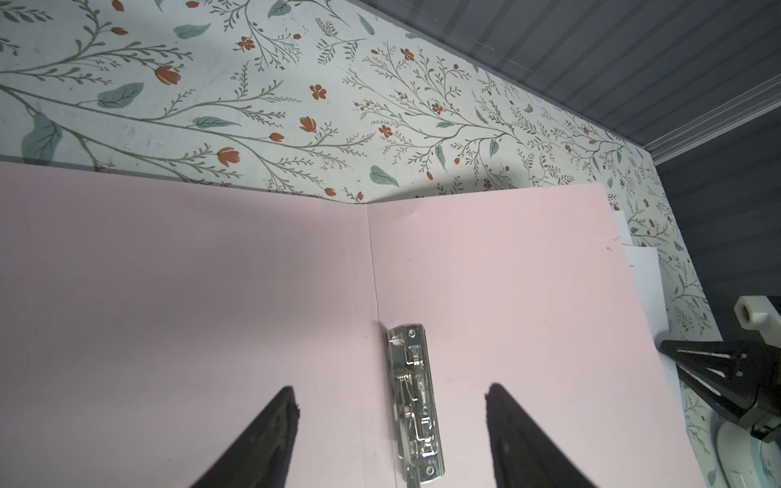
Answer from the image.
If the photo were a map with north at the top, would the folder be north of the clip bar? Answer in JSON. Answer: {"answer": "yes"}
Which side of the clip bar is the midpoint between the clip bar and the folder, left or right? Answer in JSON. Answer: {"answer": "left"}
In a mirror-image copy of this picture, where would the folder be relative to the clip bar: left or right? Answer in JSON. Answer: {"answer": "right"}
